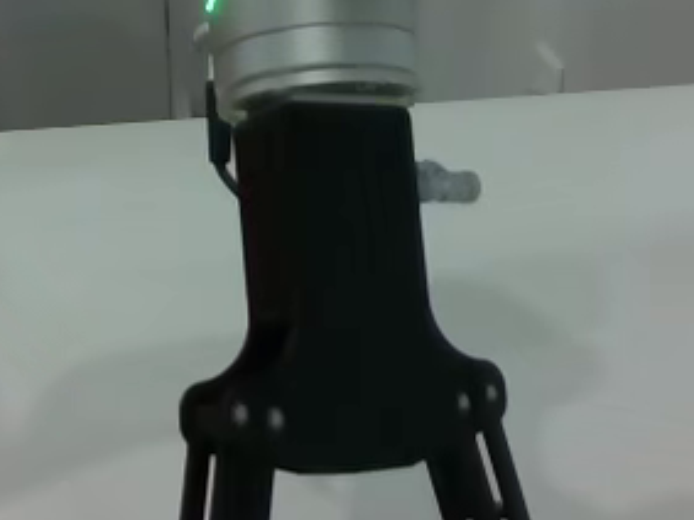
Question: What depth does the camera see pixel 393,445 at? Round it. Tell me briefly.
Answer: Seen from the camera, pixel 393,445 lies at a depth of 37 cm.

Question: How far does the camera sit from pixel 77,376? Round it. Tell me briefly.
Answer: Looking through the camera, pixel 77,376 is about 55 cm away.

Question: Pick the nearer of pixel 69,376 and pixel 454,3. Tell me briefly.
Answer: Of pixel 69,376 and pixel 454,3, the camera is closer to pixel 69,376.

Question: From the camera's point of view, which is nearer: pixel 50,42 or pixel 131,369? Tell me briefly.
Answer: Depth-wise, of pixel 50,42 and pixel 131,369, the nearer is pixel 131,369.

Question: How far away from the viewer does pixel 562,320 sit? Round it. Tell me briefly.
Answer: The camera sees pixel 562,320 at a depth of 59 cm.

